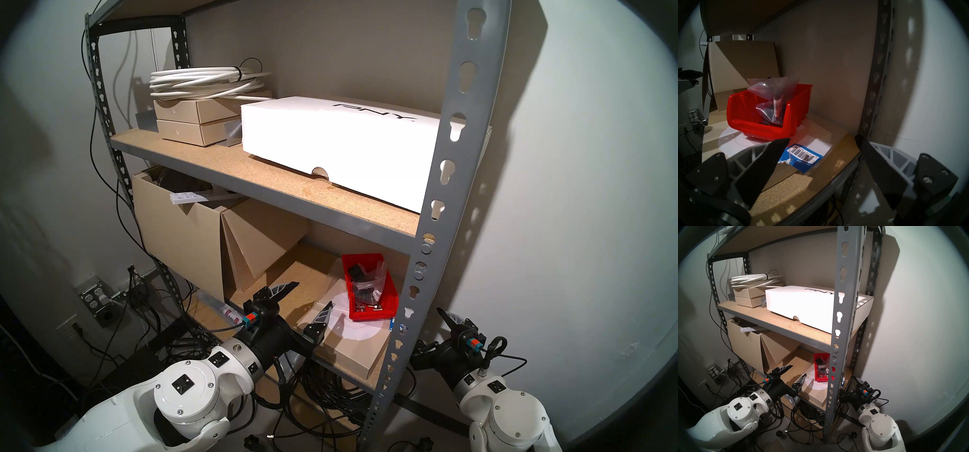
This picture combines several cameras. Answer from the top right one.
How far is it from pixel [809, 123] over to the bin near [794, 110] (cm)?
Approx. 8.6 centimetres
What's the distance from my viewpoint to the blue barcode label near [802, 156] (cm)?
Approx. 15.0 centimetres
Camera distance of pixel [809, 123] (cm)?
Approx. 24.3 centimetres
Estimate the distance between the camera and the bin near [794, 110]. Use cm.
Approx. 16.2 centimetres
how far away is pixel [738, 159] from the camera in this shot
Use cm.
Approx. 6.2 centimetres
